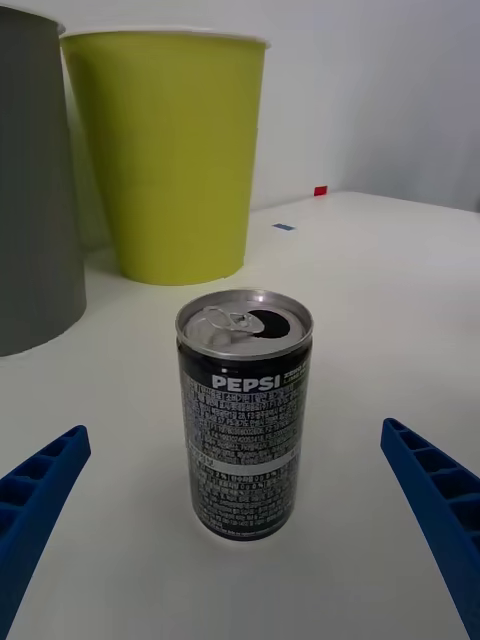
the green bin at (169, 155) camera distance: 0.362 meters.
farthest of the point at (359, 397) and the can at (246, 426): The point at (359, 397).
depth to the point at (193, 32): 0.310 meters.
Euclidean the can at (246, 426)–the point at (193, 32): 0.319 meters.
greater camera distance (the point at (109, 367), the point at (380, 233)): The point at (380, 233).
